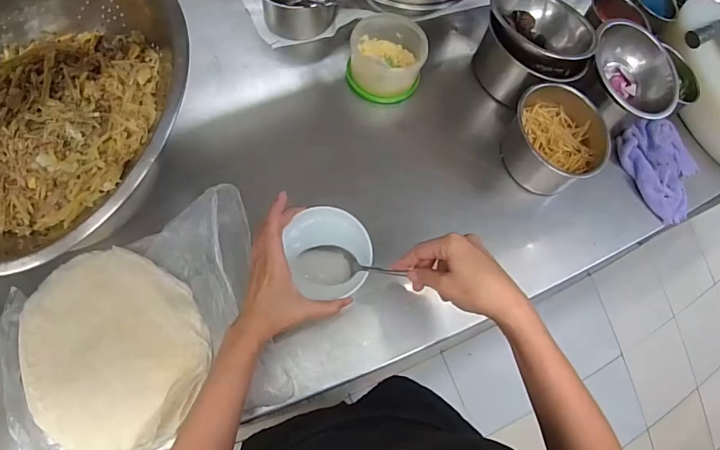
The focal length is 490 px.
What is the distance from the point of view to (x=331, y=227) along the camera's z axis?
0.539m

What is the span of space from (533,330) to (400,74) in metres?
0.405

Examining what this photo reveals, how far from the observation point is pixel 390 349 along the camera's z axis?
22.39 inches

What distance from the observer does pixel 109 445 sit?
0.474 meters

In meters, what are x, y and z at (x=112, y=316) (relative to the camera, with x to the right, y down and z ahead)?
(-0.296, 0.106, 0.518)

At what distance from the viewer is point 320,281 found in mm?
521

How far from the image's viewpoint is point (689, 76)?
0.670 m

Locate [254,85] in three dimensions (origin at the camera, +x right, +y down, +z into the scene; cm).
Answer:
(-14.7, -20.1, 66.2)

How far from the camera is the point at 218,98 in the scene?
2.137 ft

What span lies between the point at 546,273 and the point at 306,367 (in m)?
0.329

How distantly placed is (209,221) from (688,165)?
0.774 metres

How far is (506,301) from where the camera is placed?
1.316ft

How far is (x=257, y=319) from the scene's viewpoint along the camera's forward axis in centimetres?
49.2

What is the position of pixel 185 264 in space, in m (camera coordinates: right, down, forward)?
(-0.208, 0.045, 0.552)

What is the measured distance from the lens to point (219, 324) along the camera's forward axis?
534 mm
